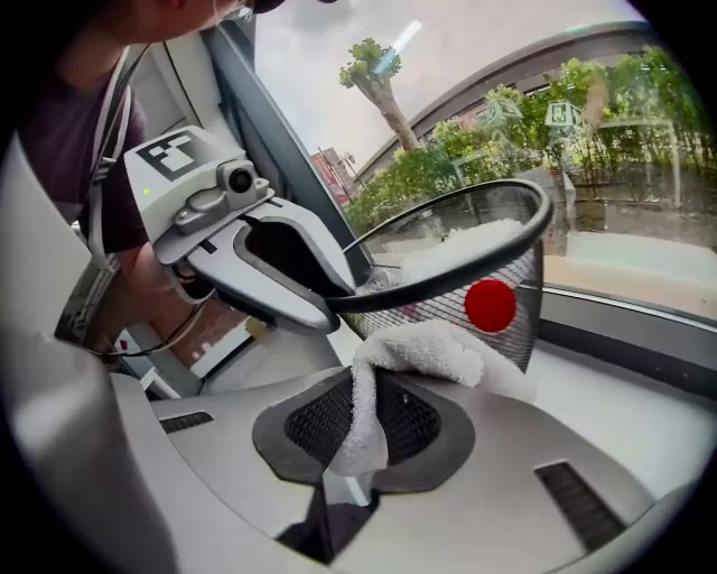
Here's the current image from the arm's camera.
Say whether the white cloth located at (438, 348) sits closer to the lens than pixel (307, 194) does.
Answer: Yes
